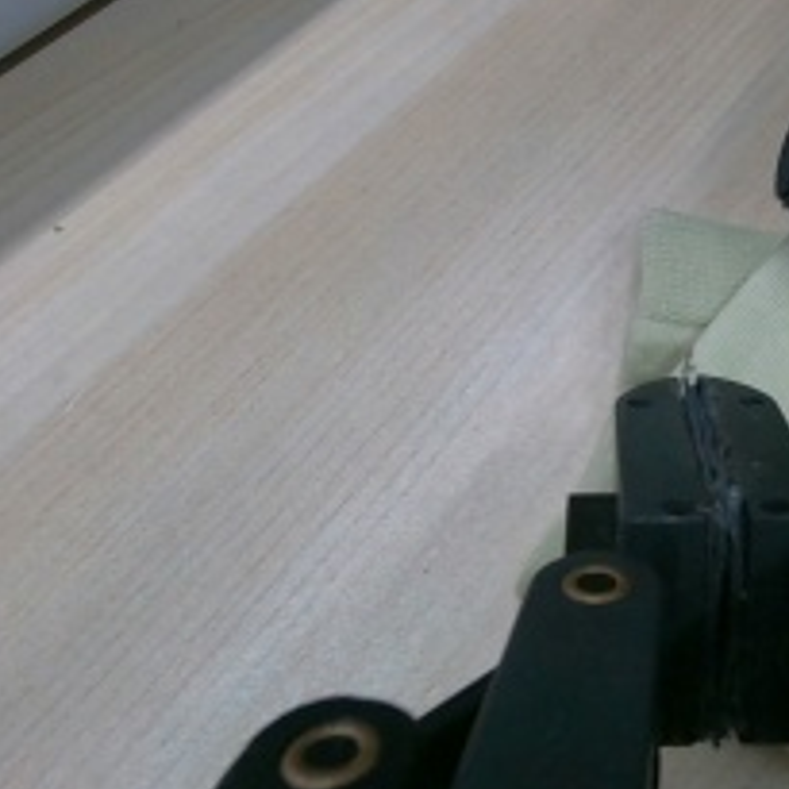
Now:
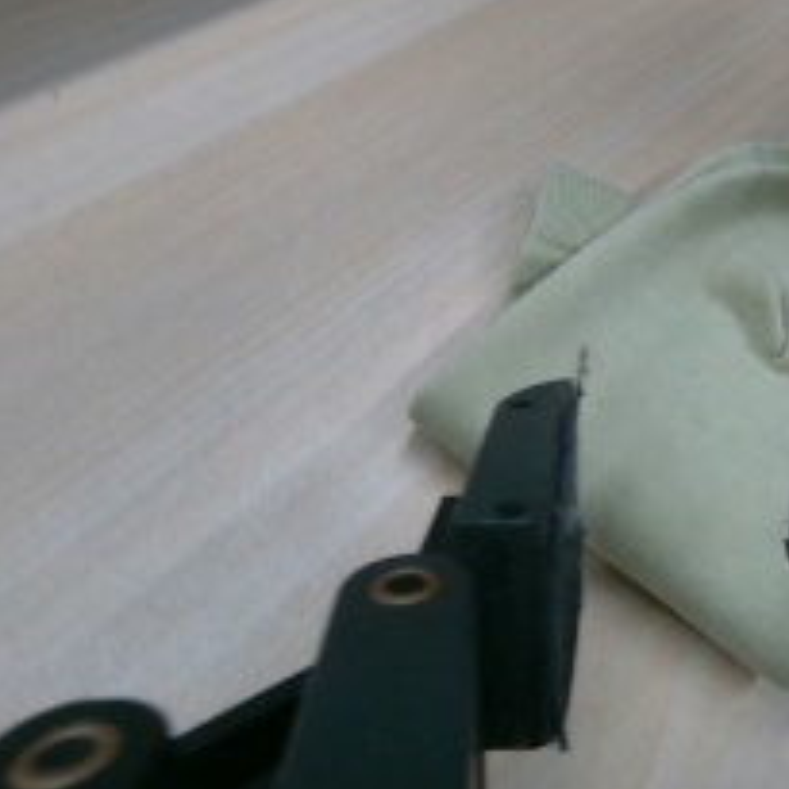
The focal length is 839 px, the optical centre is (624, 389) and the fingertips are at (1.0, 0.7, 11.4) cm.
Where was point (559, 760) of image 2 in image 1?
out of view
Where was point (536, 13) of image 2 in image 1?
out of view
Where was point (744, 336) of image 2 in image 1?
out of view
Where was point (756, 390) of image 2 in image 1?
out of view
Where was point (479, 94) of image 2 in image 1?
[545, 113]
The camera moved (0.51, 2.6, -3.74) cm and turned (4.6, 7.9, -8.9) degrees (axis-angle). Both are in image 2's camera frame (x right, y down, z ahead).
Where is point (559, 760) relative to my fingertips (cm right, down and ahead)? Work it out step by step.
Same point in image 1: out of view, so can't triangulate
Depth ≈ 12.8 cm
Right of the camera = (x − centre x) × depth ÷ focal length = (559 − 624) × 12.8 ÷ 839 = -1.0 cm
Down from the camera = (y − centre y) × depth ÷ focal length = (760 − 389) × 12.8 ÷ 839 = 5.7 cm
From the fingertips = (right, down, depth) − fingertips = (-1.0, 5.7, 12.8) − (1.0, 0.7, 11.4) = (-2.0, 5.0, 1.4) cm
Is that point where the fingertips would close? no
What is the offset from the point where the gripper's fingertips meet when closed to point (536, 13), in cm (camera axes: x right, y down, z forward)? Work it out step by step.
Same point in image 1: out of view, so can't triangulate
Depth ≈ 21.3 cm
Right of the camera = (x − centre x) × depth ÷ focal length = (536 − 624) × 21.3 ÷ 839 = -2.2 cm
Down from the camera = (y − centre y) × depth ÷ focal length = (13 − 389) × 21.3 ÷ 839 = -9.5 cm
From the fingertips = (right, down, depth) − fingertips = (-2.2, -9.5, 21.3) − (1.0, 0.7, 11.4) = (-3.2, -10.2, 9.9) cm
Is that point where the fingertips would close? no
